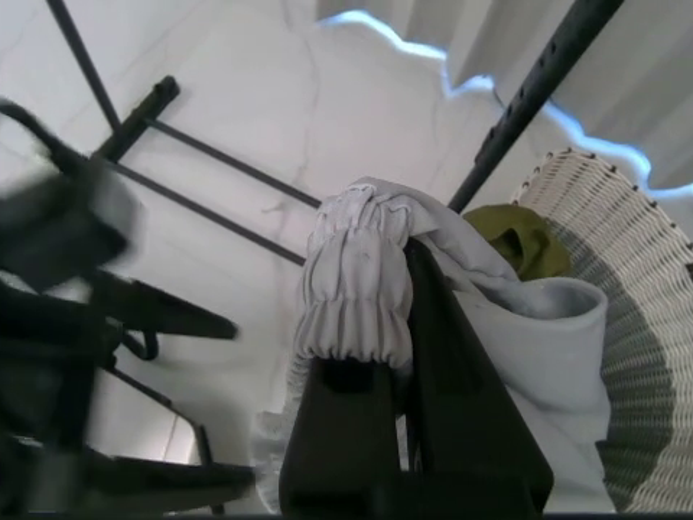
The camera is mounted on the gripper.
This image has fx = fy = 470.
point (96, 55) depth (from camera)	1160 millimetres
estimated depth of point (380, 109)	1213 millimetres
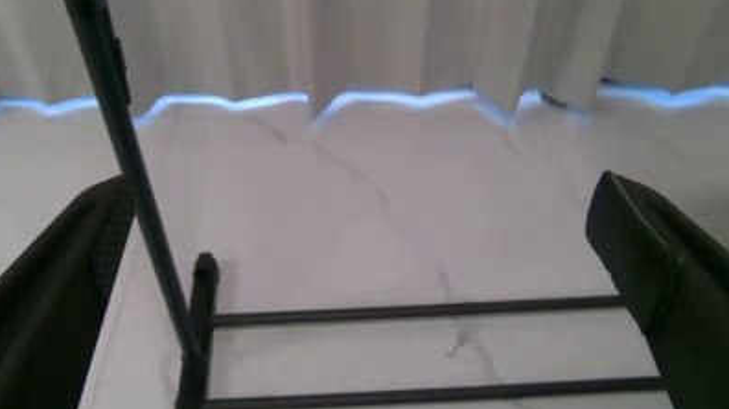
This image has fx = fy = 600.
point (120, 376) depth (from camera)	827 millimetres
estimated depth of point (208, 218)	1065 millimetres
